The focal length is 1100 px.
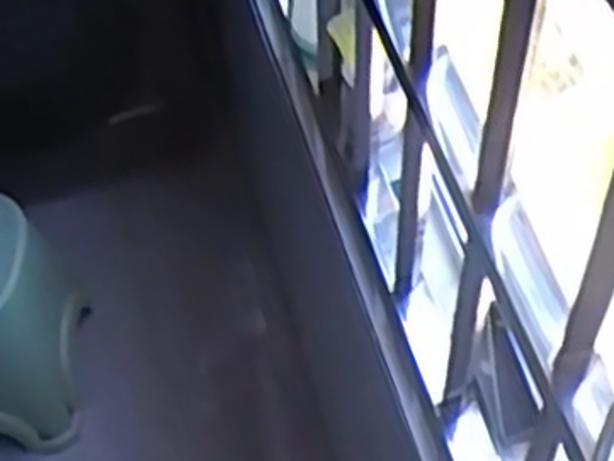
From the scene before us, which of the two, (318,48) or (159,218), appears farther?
(159,218)

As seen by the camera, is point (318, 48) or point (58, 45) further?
point (58, 45)

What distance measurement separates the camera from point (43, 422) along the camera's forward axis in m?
1.53

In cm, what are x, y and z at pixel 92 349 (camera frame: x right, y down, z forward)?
(-32.6, 18.2, 166.8)

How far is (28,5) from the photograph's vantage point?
1.46 m

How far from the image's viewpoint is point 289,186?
1.87 m

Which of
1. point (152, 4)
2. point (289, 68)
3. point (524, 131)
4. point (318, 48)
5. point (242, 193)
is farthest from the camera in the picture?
point (242, 193)

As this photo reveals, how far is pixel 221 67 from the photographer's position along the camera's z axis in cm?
164.3

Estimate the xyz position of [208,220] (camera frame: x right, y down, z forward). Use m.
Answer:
(-0.170, -0.018, 1.900)

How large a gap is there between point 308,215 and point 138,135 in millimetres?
357

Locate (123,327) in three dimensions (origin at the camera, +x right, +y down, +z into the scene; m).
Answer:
(-0.311, 0.164, 1.858)

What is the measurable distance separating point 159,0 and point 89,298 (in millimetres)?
473

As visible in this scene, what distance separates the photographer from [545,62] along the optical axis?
845 mm

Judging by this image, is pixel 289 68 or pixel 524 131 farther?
pixel 289 68

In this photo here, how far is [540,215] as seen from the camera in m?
0.95

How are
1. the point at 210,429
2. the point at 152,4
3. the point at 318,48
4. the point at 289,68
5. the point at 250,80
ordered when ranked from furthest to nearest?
the point at 210,429
the point at 250,80
the point at 152,4
the point at 289,68
the point at 318,48

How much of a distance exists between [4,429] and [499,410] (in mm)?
826

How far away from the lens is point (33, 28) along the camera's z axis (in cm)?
150.8

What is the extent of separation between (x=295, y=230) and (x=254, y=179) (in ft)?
0.46

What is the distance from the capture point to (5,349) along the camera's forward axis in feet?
4.95

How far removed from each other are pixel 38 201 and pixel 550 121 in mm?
1072

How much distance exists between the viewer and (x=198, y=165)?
1.81 m

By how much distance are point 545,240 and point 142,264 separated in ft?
3.58
